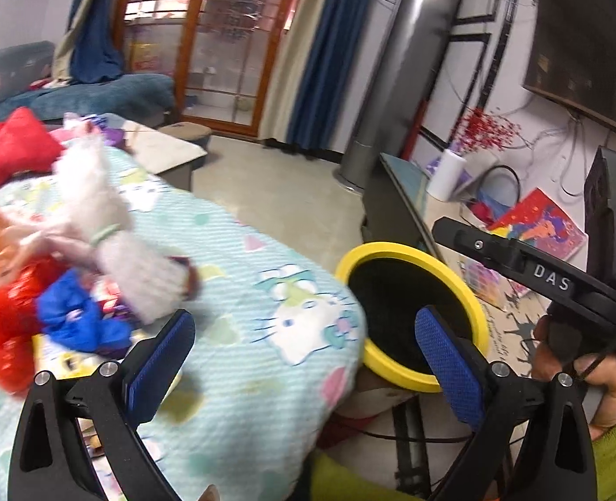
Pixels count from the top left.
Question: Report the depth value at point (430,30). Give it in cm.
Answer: 117.3cm

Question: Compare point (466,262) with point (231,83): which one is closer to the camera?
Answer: point (466,262)

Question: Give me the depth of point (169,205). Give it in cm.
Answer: 31.0cm

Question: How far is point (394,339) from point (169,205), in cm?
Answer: 35.7cm

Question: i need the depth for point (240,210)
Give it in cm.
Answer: 134.2cm

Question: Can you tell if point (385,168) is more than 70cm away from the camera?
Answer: yes

